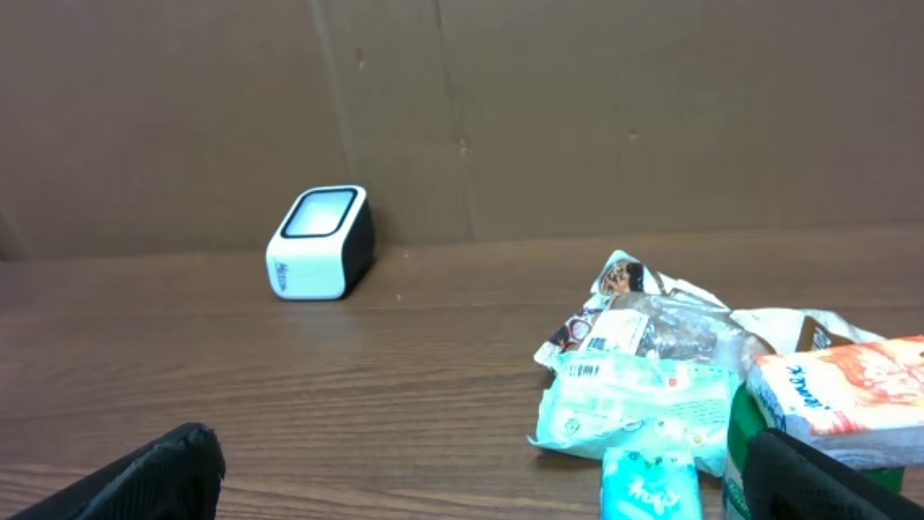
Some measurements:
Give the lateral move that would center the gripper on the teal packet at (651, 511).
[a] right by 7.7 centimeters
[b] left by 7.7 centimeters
[a] right by 7.7 centimeters
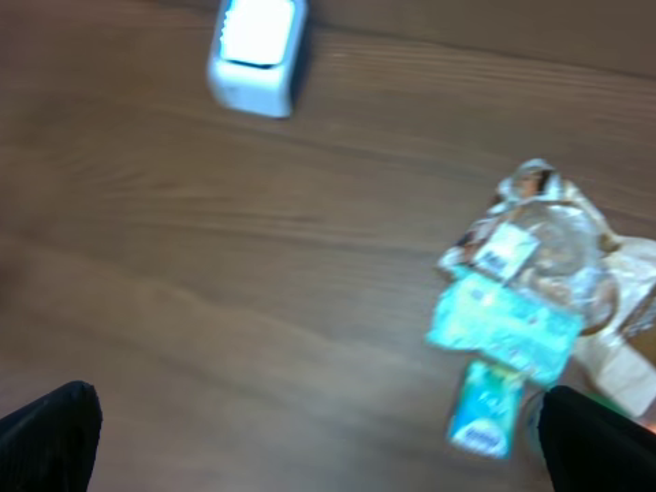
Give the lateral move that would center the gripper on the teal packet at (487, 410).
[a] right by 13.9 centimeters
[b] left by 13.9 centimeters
[a] right by 13.9 centimeters
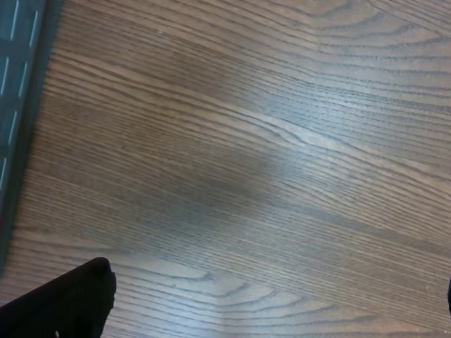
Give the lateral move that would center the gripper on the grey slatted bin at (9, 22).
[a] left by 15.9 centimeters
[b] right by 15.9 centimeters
[a] left by 15.9 centimeters
